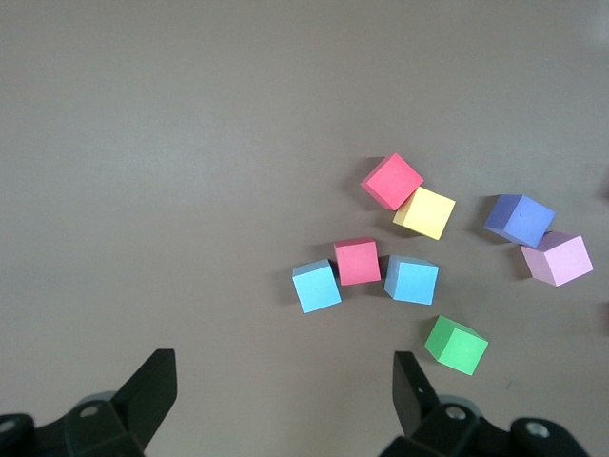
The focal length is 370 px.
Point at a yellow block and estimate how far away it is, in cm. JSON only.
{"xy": [423, 213], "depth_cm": 54.8}
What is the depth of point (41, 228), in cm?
59.5
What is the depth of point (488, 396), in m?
0.648
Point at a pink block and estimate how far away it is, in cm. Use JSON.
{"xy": [392, 181], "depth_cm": 54.0}
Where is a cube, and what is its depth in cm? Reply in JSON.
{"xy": [559, 259], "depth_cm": 55.9}
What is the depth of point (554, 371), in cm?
64.6
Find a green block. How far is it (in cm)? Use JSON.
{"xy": [453, 343], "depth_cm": 57.0}
